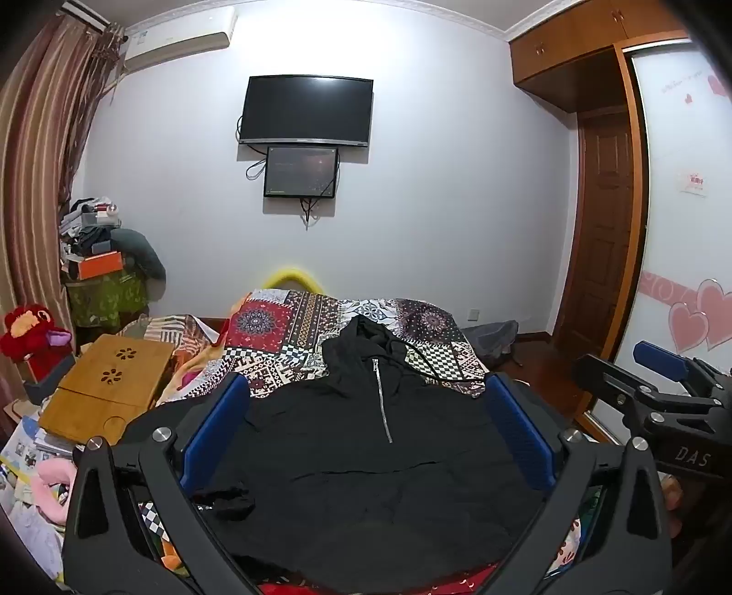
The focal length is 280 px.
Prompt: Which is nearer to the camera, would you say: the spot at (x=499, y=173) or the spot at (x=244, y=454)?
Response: the spot at (x=244, y=454)

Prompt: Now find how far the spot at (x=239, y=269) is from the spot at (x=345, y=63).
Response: 1.42 meters

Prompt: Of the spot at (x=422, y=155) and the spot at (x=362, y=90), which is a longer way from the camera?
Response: the spot at (x=422, y=155)

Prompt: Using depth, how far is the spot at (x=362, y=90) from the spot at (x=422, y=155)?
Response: 0.54 meters

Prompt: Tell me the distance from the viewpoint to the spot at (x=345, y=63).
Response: 1.26 meters

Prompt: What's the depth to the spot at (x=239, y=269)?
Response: 1.55 meters

